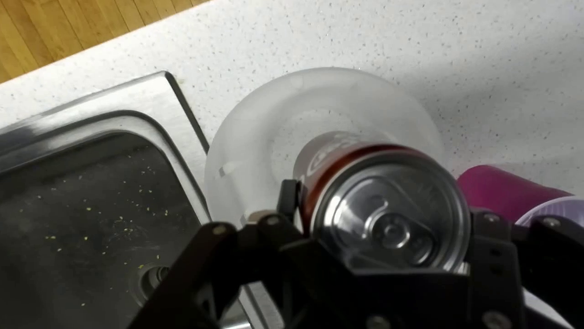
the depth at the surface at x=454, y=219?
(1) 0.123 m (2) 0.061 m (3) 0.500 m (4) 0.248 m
1
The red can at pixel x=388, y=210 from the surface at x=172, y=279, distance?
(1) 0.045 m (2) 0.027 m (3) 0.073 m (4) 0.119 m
3
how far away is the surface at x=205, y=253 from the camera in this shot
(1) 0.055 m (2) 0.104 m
2
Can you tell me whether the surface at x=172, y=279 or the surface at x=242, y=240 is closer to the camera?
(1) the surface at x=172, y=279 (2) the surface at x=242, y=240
1
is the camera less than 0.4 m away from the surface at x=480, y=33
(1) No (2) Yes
2
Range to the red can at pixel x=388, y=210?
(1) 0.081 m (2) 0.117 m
2
